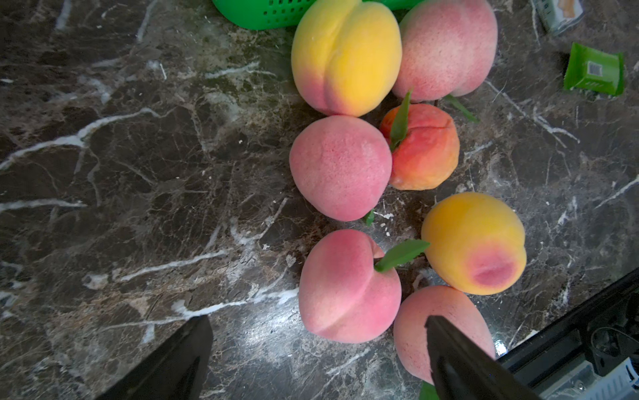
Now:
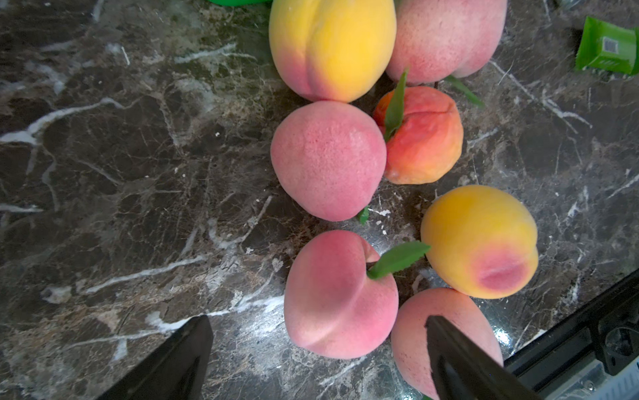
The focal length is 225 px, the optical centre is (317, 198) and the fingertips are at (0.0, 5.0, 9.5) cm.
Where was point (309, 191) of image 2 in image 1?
[325, 193]
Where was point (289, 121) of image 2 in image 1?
[308, 133]
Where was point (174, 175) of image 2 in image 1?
[201, 177]
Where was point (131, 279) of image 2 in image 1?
[161, 269]
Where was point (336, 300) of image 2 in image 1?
[347, 288]
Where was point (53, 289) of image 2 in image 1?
[92, 276]
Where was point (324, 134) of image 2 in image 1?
[340, 144]
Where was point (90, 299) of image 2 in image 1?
[124, 286]
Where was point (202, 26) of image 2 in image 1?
[229, 46]
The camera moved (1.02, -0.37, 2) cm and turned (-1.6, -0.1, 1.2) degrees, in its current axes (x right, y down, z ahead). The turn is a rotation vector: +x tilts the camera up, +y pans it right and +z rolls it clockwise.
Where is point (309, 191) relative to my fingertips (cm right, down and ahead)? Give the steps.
Same point in image 1: (325, 193)
Lens distortion: small
Corrected for the turn = (325, 193) rotated by (1.6, 0.1, -1.2) degrees = (325, 187)
Shift in x = 325 - 309 = 16 px
Pixels from centre = 325 - 317 = 8 px
Depth = (focal length * move right - pixels from centre * move ahead) / shift = (225 * 1.02 - 8 * 2) / 16 = (229.5 - 16) / 16 = 213.5 / 16 = 13.3 cm
Right of the camera = (x - centre x) * depth / focal length = (309 - 317) * 13.3 / 225 = -0.5 cm
Down from the camera = (y - centre y) * depth / focal length = (191 - 198) * 13.3 / 225 = -0.4 cm
From the fingertips = (right, down, depth) - fingertips = (-0.5, -0.4, 13.3) - (0.0, 5.0, 9.5) = (-0.5, -5.4, 3.8) cm
Between the fingers? no
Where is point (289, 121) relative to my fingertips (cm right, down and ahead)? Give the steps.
Same point in image 1: (308, 133)
Lens distortion: small
Corrected for the turn = (308, 133) rotated by (1.6, 0.1, -1.2) degrees = (307, 126)
Shift in x = 307 - 289 = 18 px
Pixels from centre = 307 - 317 = -10 px
Depth = (focal length * move right - pixels from centre * move ahead) / shift = (225 * 1.02 - (-10) * 2) / 18 = (229.5 - (-20)) / 18 = 249.5 / 18 = 13.9 cm
Right of the camera ≈ -1.7 cm
Down from the camera ≈ -4.5 cm
From the fingertips = (right, down, depth) - fingertips = (-1.7, -4.5, 13.9) - (0.0, 5.0, 9.5) = (-1.7, -9.5, 4.4) cm
Between the fingers? no
